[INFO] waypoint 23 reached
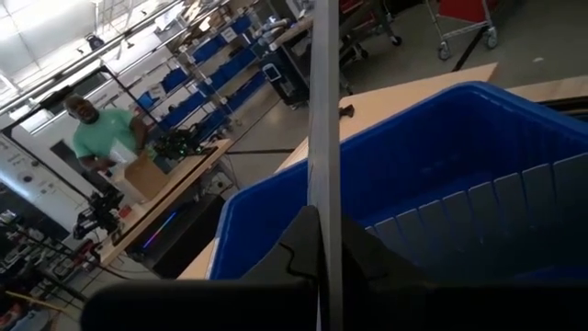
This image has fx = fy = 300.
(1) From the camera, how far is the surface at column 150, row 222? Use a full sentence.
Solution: Looking through the camera, the surface at column 150, row 222 is about 2.1 m away.
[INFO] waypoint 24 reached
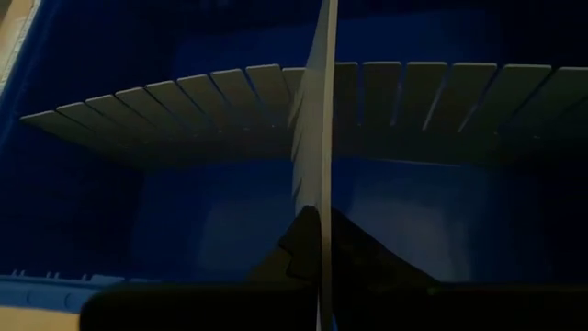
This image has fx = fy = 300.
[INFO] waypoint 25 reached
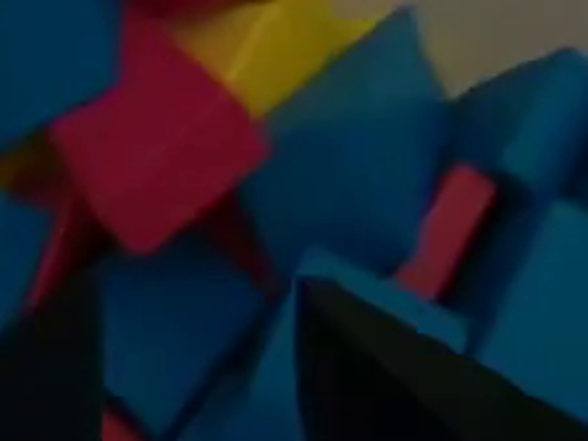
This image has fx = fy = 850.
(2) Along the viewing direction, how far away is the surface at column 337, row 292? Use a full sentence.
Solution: The photo places the surface at column 337, row 292 at a depth of 0.1 m.
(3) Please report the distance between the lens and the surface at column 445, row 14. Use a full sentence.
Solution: In camera coordinates, the surface at column 445, row 14 has a depth of 0.2 m.
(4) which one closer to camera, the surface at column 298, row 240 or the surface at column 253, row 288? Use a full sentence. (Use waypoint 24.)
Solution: In the comparison between the surface at column 298, row 240 and the surface at column 253, row 288, the closer to the camera is the surface at column 253, row 288.
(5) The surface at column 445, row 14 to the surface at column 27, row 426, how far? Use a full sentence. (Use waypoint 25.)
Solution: The actual distance between the surface at column 445, row 14 and the surface at column 27, row 426 is close to 0.2 m.
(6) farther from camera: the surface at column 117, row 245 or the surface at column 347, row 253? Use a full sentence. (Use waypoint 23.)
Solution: When the surface at column 117, row 245 and the surface at column 347, row 253 are compared by camera distance, the farther is the surface at column 117, row 245.
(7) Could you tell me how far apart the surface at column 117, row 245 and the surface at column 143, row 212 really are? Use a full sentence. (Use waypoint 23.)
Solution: The actual distance between the surface at column 117, row 245 and the surface at column 143, row 212 is close to 0.3 m.
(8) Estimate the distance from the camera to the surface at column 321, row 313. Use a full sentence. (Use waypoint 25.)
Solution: Seen from the camera, the surface at column 321, row 313 lies at a depth of 0.1 m.
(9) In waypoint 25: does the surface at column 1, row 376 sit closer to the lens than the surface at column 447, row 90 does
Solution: Yep.
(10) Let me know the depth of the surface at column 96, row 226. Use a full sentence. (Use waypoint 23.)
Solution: The surface at column 96, row 226 is at a depth of 2.2 m.
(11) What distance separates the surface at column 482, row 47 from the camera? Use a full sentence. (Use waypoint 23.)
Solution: From the lens, the surface at column 482, row 47 is about 2.6 m away.
